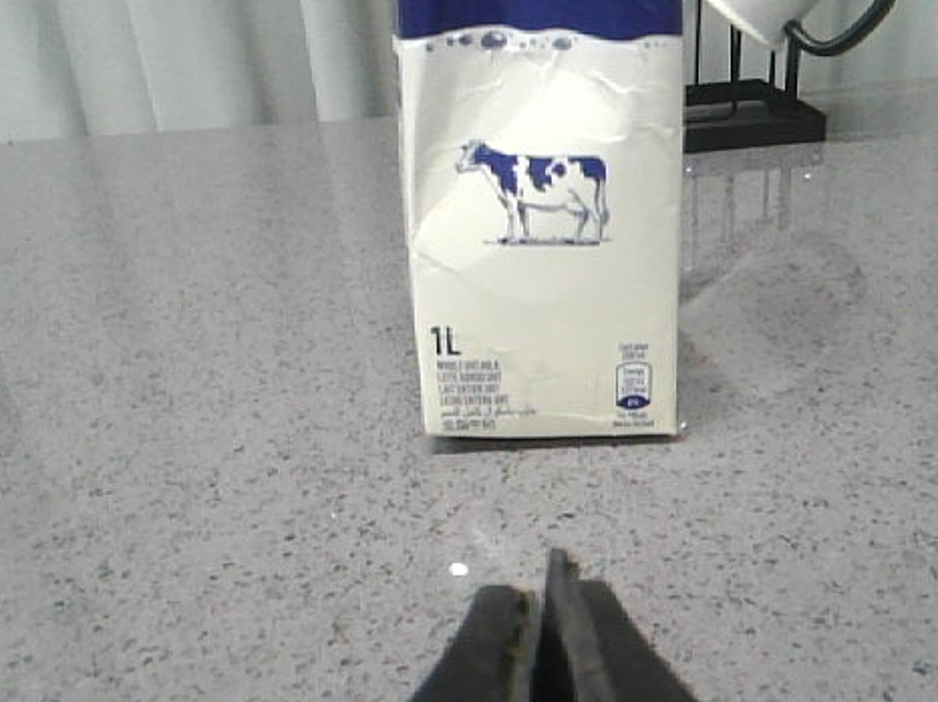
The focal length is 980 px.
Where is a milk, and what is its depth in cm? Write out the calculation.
Pixel: (542, 95)
Edge pixels: (405, 212), (677, 212)
Span in pixels = 677 - 405 = 272 px
Actual span: about 7.1 cm
Distance = focal length * actual span / span in pixels = 980 * 7.1 / 272 = 25.6 cm
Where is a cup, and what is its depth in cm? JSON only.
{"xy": [769, 21], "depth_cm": 54.1}
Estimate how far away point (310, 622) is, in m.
0.229
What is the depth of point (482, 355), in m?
0.275
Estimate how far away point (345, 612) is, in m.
0.231
